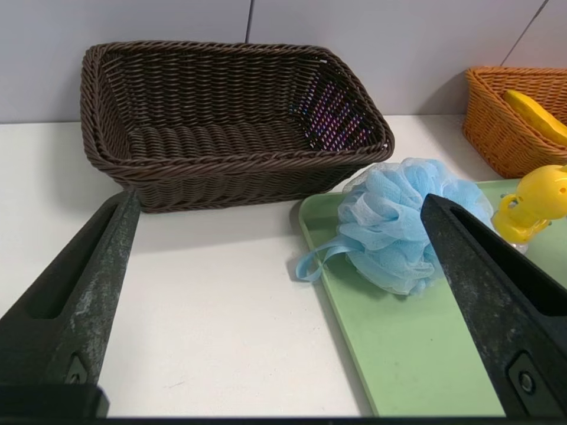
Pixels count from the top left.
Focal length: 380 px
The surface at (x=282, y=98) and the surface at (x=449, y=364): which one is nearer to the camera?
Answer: The surface at (x=449, y=364).
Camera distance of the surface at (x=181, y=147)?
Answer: 0.448 meters.
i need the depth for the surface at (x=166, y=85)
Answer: 0.437 meters.
